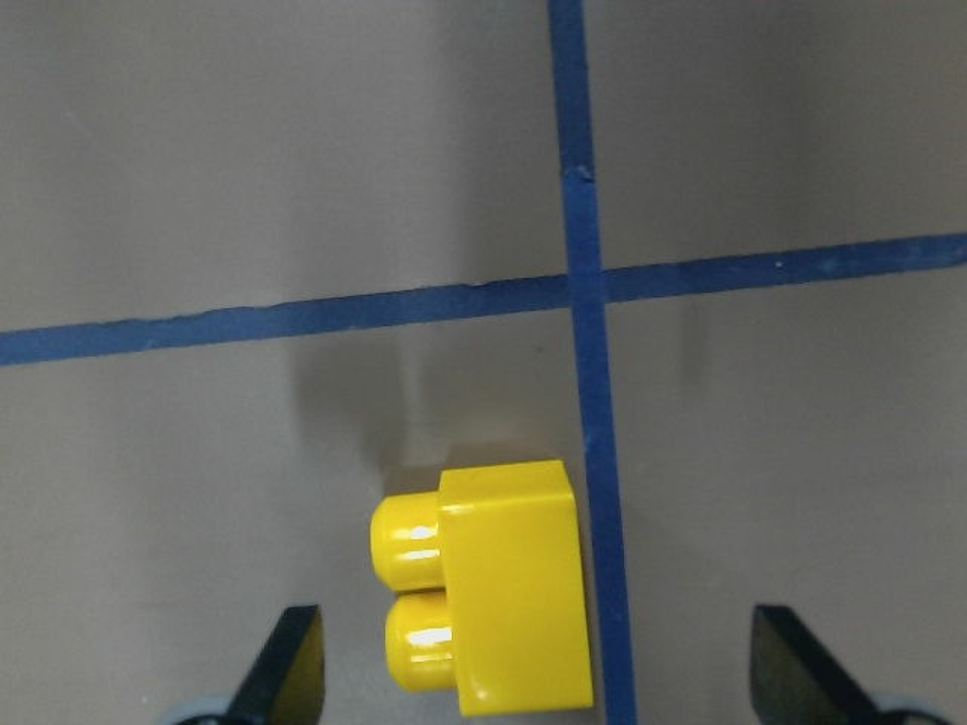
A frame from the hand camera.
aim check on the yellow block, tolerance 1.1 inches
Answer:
yes
